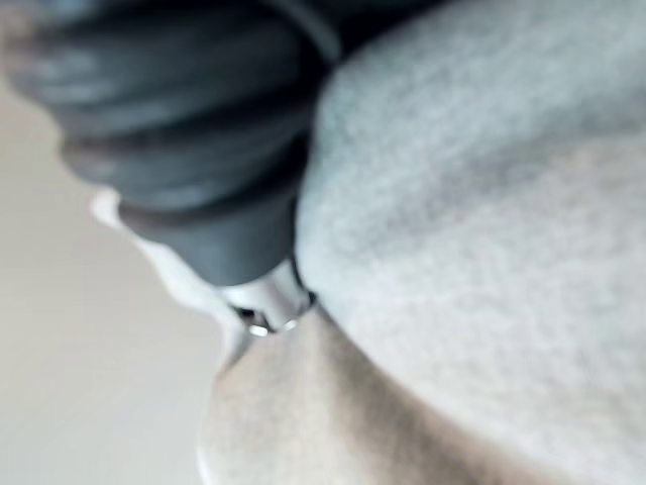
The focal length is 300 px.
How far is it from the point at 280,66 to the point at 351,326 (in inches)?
2.72

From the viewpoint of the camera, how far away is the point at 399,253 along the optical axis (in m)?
0.076

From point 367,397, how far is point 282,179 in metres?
0.064

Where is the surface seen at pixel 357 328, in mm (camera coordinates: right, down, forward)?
(13, 22, 88)

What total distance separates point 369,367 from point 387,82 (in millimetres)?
75

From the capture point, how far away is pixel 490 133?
66 mm

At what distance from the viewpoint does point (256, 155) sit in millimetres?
72

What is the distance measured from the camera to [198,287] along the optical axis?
0.301ft

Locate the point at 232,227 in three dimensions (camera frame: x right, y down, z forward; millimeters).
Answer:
(-20, -7, 77)

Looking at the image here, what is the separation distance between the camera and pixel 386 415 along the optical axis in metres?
0.084

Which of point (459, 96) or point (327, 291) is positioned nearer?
point (459, 96)

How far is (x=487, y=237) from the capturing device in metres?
0.066

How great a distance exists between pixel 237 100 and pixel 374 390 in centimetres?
8.1

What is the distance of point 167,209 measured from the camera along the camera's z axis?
0.257 feet

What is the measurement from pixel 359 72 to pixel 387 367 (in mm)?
78

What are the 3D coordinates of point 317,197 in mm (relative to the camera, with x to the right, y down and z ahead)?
(1, -16, 85)

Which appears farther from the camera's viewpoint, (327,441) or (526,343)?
(327,441)

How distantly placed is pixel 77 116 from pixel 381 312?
0.084 meters

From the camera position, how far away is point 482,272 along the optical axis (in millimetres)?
66

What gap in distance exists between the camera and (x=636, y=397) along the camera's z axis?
5.3 cm

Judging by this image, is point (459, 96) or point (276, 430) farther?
point (276, 430)
